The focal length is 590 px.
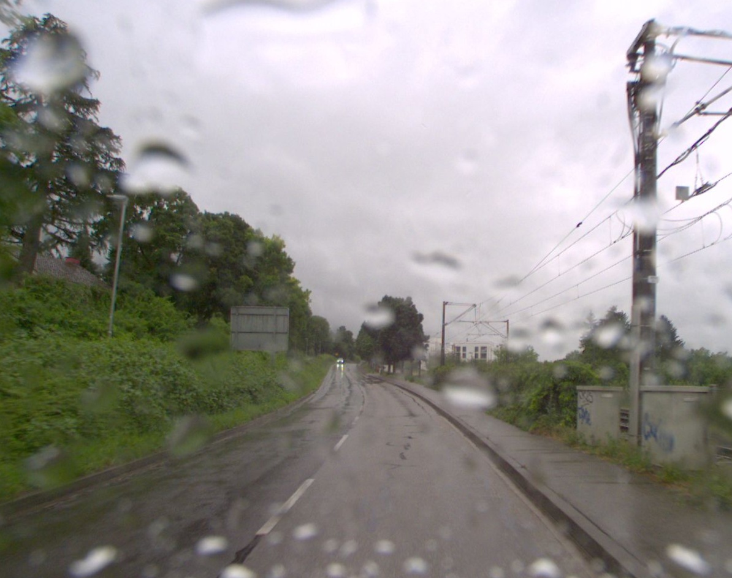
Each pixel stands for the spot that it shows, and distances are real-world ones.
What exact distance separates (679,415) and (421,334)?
67.5 meters

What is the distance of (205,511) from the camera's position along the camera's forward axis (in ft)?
21.8

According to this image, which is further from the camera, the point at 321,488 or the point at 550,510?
the point at 321,488

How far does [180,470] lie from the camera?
38.1 ft

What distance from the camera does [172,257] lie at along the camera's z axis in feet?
155

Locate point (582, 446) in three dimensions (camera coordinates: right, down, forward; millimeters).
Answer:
(3858, 2762, 10100)

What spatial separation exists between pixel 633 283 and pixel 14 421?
9737mm

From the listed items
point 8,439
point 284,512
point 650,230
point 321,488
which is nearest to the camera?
point 284,512

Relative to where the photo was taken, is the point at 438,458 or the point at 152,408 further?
the point at 152,408

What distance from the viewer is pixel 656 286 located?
9.32m

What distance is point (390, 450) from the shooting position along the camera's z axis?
1137cm

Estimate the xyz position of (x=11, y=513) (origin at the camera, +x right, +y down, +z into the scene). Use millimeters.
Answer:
(-4058, 2558, 6831)

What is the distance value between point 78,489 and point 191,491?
1632 mm

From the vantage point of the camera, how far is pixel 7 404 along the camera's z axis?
940 centimetres

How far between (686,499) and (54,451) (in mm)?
8227

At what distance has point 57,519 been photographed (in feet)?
21.5

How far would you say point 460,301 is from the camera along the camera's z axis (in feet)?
158

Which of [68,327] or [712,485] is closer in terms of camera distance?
[712,485]

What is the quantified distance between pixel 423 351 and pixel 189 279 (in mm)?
36405

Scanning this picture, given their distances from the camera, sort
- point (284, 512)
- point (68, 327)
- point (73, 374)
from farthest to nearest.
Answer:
point (68, 327) > point (73, 374) > point (284, 512)

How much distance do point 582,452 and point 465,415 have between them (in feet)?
26.3

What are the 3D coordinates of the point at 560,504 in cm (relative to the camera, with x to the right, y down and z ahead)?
(202, 220, 581)

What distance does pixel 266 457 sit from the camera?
35.5 ft
